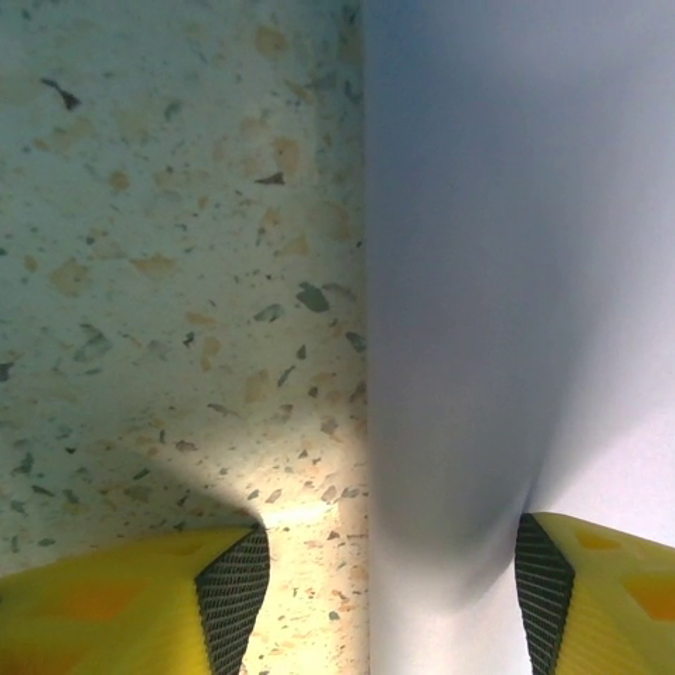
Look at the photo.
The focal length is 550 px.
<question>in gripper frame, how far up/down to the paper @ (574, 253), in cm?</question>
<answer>up: 4.8 cm</answer>
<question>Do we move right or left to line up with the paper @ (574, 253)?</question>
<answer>right</answer>
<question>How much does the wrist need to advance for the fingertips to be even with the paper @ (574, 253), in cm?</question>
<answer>about 0.9 cm</answer>
